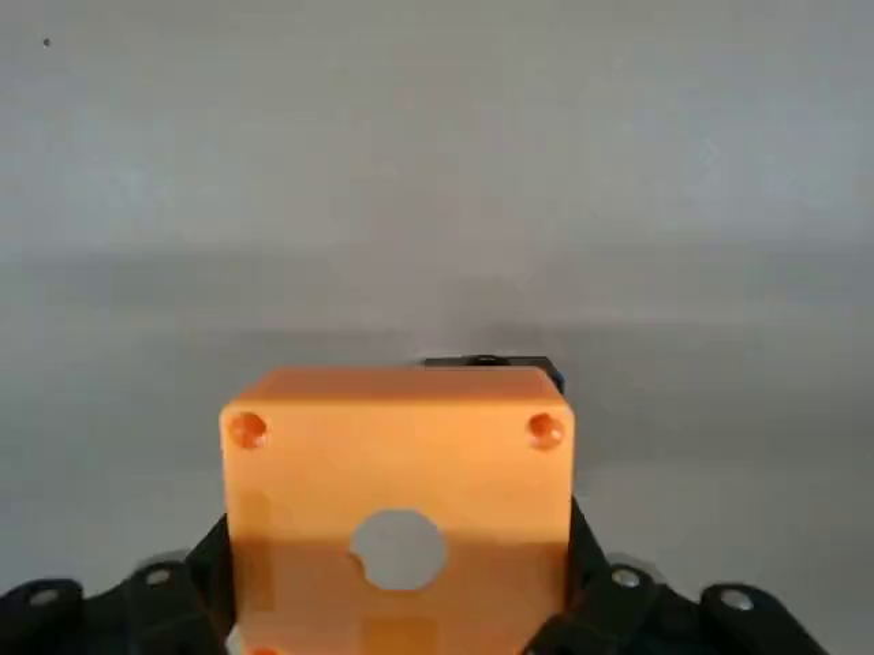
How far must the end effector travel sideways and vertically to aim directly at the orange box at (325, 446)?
left by 16 millimeters, up by 31 millimeters
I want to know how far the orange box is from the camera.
115 millimeters
